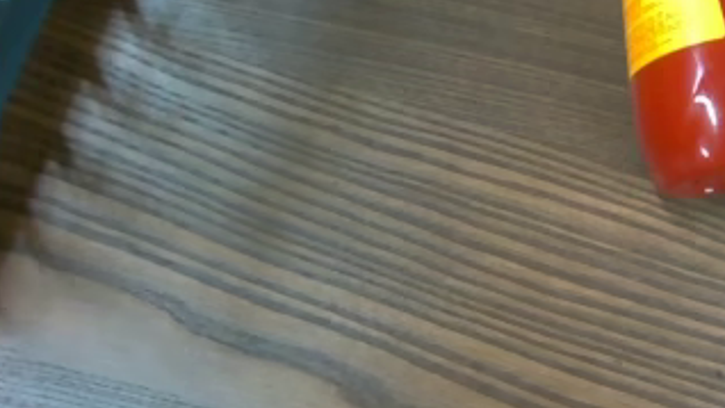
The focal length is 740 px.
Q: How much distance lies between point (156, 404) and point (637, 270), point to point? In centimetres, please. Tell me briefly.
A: Point (637, 270) lies at a distance from point (156, 404) of about 22.2 centimeters.
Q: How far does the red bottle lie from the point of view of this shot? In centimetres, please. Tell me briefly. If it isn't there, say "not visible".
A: Relative to the camera, the red bottle sits at a depth of 27.3 centimeters.
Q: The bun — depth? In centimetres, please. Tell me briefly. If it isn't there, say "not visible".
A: not visible
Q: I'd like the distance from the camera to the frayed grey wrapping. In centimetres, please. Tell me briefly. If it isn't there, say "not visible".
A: not visible
